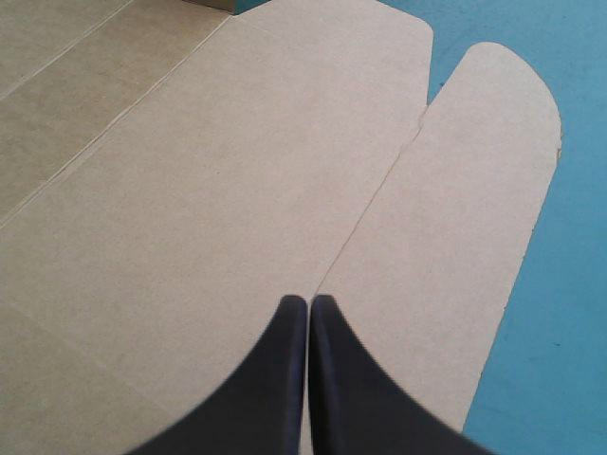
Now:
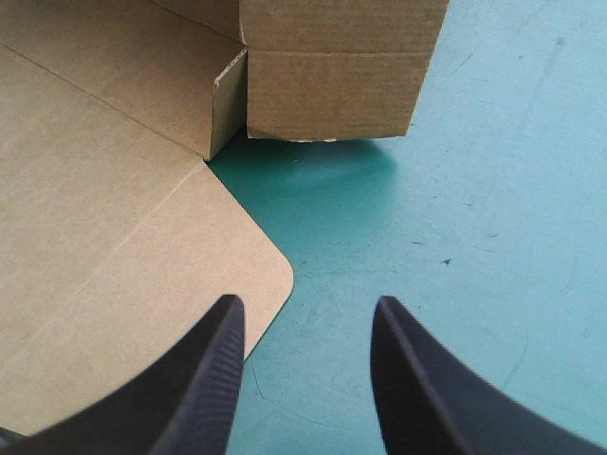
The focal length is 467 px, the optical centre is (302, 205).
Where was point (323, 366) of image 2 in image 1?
hidden
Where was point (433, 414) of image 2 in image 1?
on the gripper
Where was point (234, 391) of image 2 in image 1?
on the gripper
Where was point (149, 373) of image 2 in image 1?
on the gripper
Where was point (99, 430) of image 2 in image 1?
on the gripper
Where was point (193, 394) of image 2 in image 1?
on the gripper
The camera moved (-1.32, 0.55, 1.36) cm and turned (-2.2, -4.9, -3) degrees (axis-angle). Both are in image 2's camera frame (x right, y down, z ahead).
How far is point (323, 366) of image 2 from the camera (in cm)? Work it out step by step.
In image 1: hidden, so can't triangulate
Depth by eye ≈ 23.9 cm
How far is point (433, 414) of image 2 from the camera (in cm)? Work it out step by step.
In image 1: it moves with the camera, so can't triangulate
Depth by eye ≈ 7.1 cm
